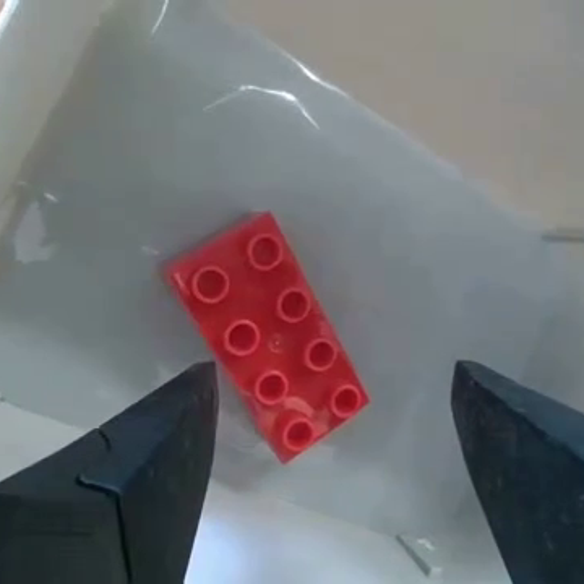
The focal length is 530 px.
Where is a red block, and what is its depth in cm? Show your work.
Position in the image: (239, 281)
Endpoints: (214, 238), (331, 431)
Size in the image = √((331 − 214)² + (431 − 238)²) = 226 px
Physical size ≈ 6.5 cm
Distance = focal length × physical size / size in the image = 530 × 6.5 / 226 = 15.2 cm
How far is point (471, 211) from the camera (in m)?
0.181
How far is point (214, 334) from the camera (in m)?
0.143
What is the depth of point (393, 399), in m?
0.187
